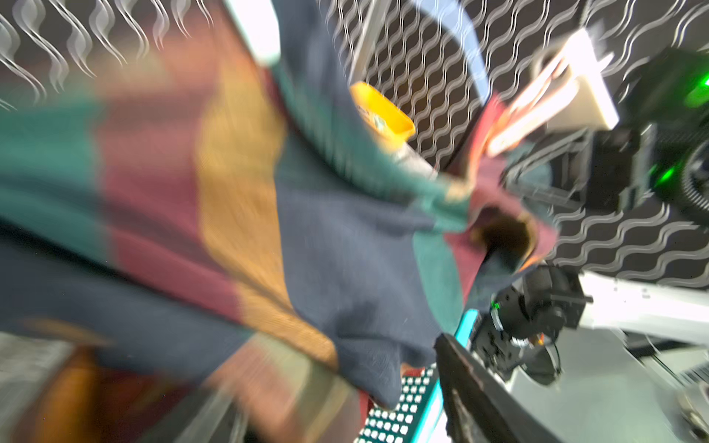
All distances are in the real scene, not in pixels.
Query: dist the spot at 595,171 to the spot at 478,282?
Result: 5.5 in
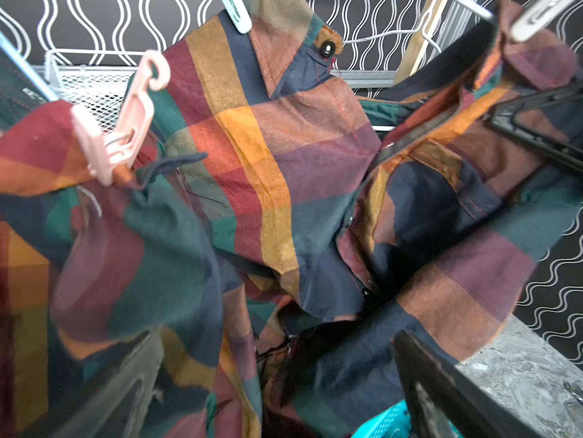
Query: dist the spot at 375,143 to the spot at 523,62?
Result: 4.5 in
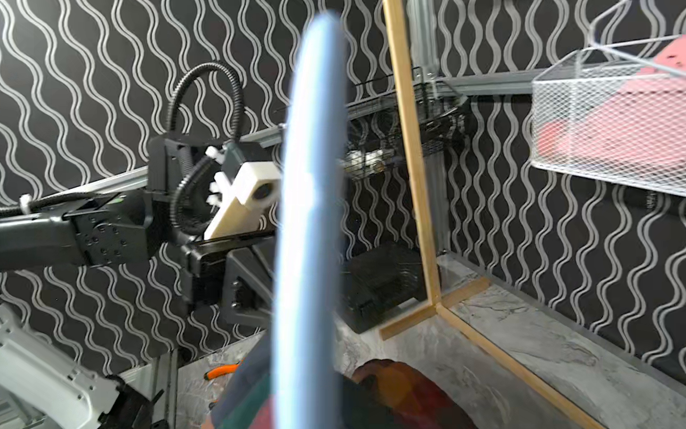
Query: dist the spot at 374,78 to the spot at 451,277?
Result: 18.1 in
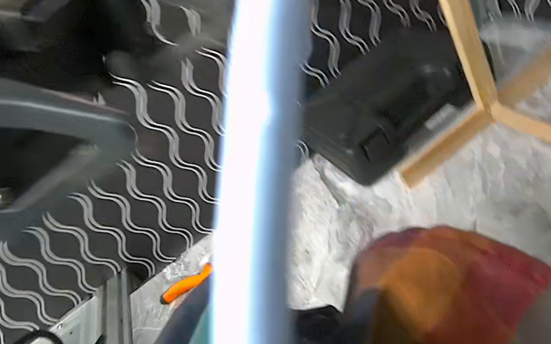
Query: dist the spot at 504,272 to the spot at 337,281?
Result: 11.1 in
